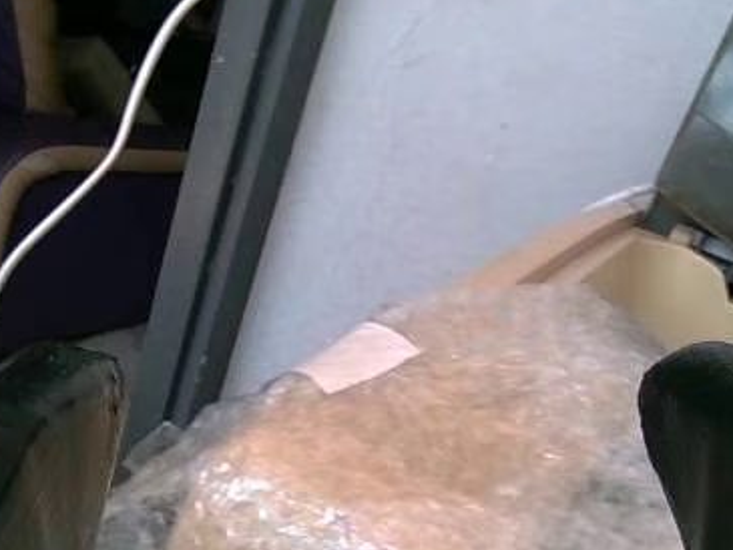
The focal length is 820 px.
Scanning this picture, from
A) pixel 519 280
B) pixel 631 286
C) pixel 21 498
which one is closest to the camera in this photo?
pixel 21 498

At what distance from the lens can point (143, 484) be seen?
0.255m

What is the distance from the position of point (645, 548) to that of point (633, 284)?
320 millimetres

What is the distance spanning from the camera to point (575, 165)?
72.2 cm

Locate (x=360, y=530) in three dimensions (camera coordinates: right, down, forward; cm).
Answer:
(-0.2, 6.4, 20.2)

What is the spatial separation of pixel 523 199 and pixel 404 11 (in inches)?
8.14

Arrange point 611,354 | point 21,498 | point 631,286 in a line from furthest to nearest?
point 631,286 > point 611,354 > point 21,498

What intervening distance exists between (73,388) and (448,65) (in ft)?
2.343

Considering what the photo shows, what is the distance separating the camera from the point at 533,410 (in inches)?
9.23

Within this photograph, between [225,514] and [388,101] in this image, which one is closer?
[225,514]

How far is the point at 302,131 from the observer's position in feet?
2.743

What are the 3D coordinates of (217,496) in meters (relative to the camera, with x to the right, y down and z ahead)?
(-0.041, 0.062, 0.222)

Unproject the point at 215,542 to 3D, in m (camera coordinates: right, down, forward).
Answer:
(-0.042, 0.074, 0.220)

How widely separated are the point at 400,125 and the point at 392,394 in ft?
1.924

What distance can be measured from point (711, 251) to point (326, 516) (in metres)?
0.400

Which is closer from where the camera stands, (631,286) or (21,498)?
(21,498)

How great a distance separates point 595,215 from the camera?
501 millimetres

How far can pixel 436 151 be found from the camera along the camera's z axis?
0.778m

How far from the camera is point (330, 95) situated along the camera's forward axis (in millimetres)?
816

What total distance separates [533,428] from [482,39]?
57.6 centimetres

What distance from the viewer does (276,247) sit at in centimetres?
86.8

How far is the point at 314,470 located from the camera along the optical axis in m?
0.213

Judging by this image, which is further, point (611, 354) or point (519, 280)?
point (519, 280)
